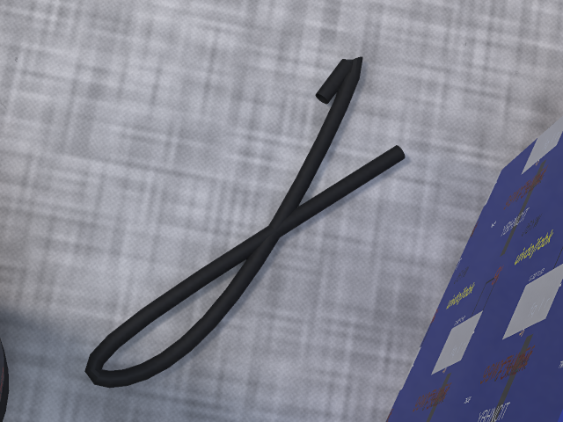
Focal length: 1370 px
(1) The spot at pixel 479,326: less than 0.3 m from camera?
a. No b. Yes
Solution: a
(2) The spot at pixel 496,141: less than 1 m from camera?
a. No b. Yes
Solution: b
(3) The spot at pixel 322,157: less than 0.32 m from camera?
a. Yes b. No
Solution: b
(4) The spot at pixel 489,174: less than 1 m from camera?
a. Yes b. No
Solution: a
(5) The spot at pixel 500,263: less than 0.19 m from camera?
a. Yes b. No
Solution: b
